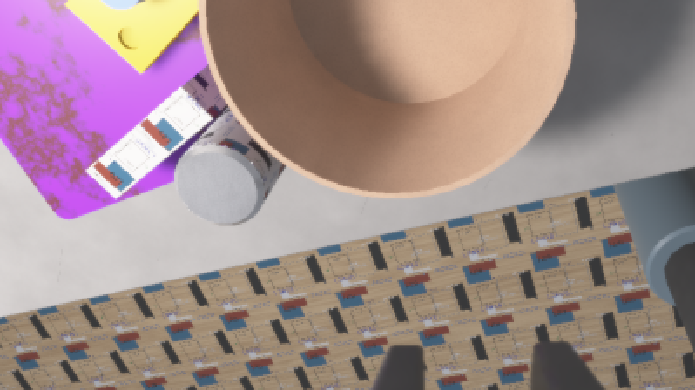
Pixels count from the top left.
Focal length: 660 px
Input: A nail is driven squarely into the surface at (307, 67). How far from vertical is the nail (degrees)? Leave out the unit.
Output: 80
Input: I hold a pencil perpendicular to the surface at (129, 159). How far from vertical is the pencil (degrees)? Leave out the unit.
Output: 0
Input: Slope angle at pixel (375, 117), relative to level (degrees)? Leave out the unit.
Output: 80
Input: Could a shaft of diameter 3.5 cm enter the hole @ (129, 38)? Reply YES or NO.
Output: NO
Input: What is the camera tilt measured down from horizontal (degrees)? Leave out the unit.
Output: 59
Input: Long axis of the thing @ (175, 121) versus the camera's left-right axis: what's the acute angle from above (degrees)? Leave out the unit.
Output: 42
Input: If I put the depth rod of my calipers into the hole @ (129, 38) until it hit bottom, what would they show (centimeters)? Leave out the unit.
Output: 0.5
